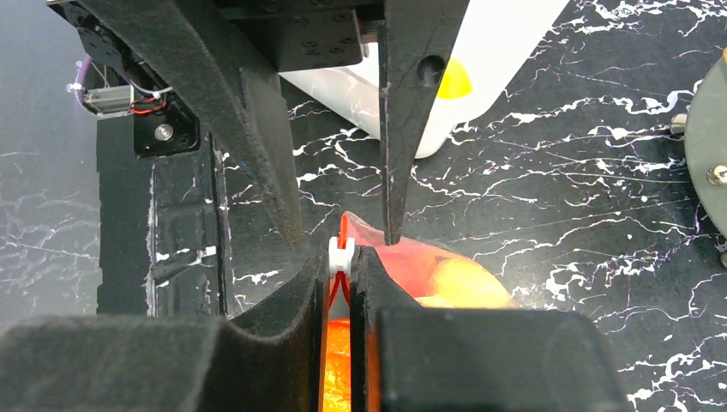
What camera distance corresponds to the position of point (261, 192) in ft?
0.46

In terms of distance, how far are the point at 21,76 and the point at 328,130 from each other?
0.37 m

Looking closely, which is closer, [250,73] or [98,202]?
[250,73]

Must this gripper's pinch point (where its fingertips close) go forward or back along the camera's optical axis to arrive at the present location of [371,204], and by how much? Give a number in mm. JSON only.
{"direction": "forward", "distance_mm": 241}

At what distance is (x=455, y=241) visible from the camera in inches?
14.99

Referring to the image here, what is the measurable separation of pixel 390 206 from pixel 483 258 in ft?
0.87

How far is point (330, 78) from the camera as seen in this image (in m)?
0.31

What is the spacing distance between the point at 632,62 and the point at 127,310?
0.63 metres

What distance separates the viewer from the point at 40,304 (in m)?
0.36

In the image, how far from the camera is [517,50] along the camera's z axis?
274mm

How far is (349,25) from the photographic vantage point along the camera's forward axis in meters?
0.12

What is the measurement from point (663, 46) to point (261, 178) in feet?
1.81

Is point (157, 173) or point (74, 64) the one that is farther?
point (74, 64)

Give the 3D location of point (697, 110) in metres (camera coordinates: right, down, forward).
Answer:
(0.333, -0.099, 0.368)

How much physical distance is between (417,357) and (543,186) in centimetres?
41.6

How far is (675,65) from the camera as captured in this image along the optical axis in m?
0.45

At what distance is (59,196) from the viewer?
38.8 cm

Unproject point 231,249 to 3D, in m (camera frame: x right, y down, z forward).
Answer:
(-0.134, 0.040, 0.376)

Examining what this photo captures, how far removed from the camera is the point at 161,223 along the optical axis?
1.253ft

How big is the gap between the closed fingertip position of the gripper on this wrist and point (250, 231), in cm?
25.6

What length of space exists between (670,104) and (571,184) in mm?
169

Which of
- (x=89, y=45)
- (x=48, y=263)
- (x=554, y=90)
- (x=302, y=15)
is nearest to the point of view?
(x=302, y=15)

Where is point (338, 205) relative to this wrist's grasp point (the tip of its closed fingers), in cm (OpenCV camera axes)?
(-1.9, -2.2, 24.1)

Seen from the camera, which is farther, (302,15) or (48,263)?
(48,263)

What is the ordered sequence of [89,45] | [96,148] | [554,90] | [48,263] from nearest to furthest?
1. [89,45]
2. [48,263]
3. [96,148]
4. [554,90]

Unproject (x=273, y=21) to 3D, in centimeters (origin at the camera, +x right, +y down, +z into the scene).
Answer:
(-2.9, -6.1, 12.0)

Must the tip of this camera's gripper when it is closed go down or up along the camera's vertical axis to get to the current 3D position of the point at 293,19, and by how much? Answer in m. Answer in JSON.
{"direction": "up", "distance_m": 0.079}
